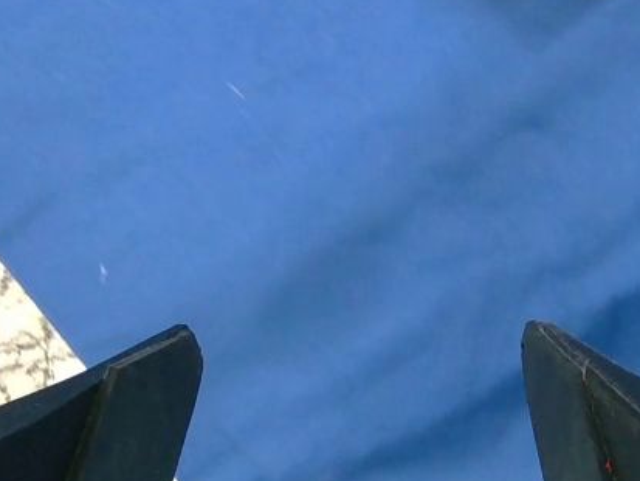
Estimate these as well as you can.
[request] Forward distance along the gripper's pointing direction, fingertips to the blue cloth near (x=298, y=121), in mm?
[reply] roughly 119 millimetres
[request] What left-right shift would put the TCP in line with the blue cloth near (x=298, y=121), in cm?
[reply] 2.8 centimetres to the left
